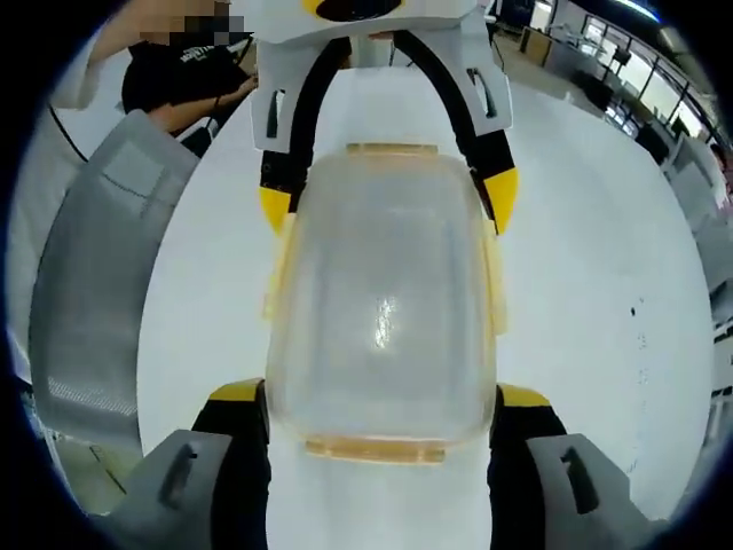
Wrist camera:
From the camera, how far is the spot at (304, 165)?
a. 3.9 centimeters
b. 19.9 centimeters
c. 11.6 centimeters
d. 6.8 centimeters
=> c.
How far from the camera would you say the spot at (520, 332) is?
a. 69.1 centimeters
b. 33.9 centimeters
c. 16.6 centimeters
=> c.
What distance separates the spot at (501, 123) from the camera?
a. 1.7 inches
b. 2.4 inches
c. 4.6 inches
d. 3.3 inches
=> d.
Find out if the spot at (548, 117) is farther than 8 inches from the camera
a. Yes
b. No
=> a.
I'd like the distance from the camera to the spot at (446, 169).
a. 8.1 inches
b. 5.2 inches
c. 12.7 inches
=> a.
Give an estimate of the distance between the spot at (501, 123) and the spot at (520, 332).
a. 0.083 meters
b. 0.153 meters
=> b.
